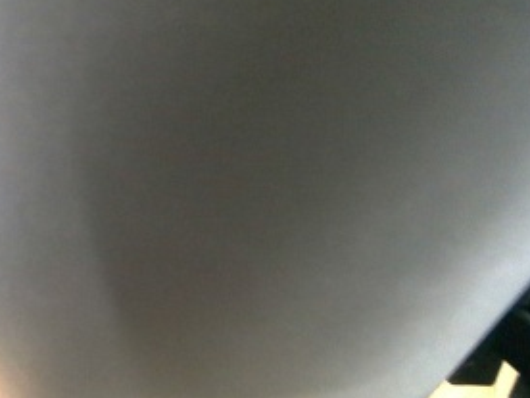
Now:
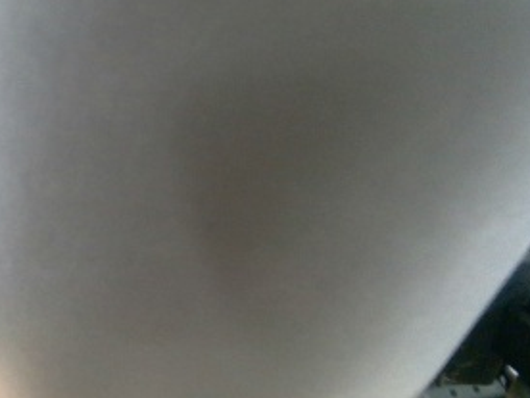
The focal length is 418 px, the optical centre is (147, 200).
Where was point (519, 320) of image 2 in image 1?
on the gripper
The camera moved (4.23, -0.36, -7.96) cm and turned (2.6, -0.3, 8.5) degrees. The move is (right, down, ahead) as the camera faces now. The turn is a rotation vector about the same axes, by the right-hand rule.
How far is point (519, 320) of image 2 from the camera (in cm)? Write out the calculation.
In image 1: it moves with the camera, so can't triangulate
Depth ~ 7.0 cm
